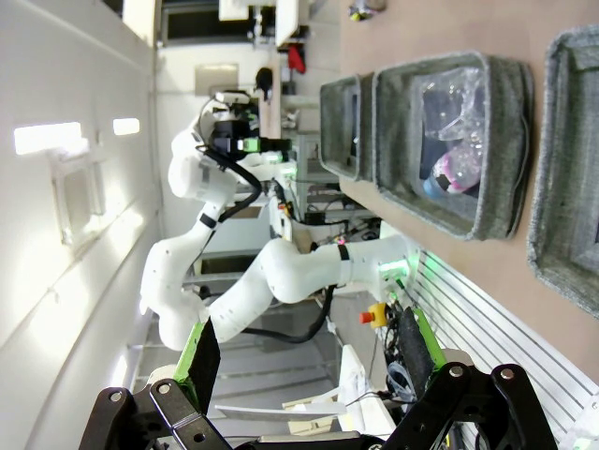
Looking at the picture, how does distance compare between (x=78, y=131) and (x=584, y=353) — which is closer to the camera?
(x=584, y=353)

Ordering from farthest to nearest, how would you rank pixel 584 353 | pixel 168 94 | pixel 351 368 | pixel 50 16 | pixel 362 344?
pixel 168 94 → pixel 362 344 → pixel 50 16 → pixel 351 368 → pixel 584 353

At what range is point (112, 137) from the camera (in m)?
3.469

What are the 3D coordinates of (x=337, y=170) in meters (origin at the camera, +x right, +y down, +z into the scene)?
(0.093, -0.150, 0.805)

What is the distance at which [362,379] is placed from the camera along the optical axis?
1008 mm

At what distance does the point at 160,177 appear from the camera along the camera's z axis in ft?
17.634

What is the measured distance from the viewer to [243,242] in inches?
211.26

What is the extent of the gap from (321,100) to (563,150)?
0.709 meters

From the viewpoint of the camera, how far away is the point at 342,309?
13.036 ft

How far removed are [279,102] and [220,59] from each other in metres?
3.883

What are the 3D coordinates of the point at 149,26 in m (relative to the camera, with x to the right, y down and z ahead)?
(-2.444, -3.382, 4.557)

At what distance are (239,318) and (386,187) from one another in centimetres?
52.0

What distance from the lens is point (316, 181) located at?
2.334 metres

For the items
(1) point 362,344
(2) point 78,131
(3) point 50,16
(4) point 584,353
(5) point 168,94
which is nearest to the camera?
(4) point 584,353

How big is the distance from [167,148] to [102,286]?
306.7cm

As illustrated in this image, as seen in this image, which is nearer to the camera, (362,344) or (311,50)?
(362,344)

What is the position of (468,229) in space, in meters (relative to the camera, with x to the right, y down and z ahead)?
(0.216, -0.005, 0.402)

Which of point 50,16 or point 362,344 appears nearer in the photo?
point 50,16

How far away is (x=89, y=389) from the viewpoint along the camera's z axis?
2.353 metres

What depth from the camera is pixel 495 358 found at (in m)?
0.572

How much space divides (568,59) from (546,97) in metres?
0.049

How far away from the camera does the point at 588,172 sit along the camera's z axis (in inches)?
9.58

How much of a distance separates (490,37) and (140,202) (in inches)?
191.28
